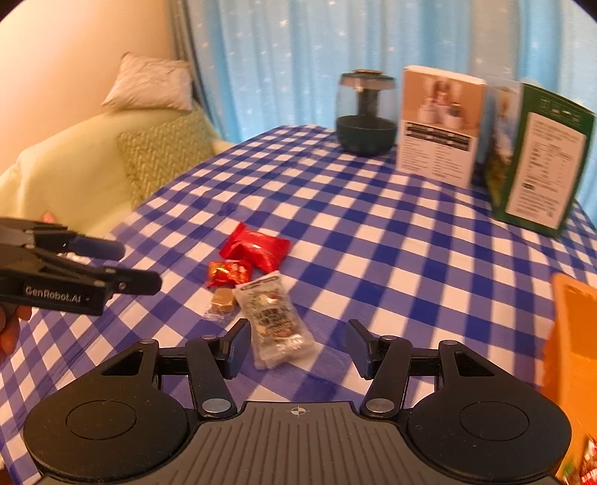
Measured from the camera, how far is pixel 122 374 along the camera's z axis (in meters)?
0.067

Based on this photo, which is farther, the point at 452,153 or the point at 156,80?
the point at 156,80

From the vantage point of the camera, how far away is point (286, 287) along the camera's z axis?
271 millimetres

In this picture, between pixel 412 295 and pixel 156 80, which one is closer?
pixel 412 295

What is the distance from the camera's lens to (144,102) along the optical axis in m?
0.995

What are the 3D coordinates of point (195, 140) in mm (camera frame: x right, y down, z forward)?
(-453, -522, 1112)

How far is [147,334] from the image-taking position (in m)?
0.234

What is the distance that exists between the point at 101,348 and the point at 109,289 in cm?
13.9

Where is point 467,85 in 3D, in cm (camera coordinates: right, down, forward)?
(25.4, -25.6, 30.1)

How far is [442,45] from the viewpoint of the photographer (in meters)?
0.504

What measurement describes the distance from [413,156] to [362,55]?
452mm

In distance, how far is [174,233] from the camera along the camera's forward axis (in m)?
0.352

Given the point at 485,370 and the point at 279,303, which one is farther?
the point at 279,303

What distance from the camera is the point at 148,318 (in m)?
0.248

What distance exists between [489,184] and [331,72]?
2.101ft

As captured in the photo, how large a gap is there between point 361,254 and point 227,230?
0.170 m

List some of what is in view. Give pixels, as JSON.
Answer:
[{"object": "clear printed packet", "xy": [276, 321]}]

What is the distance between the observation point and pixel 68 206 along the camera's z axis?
922 mm
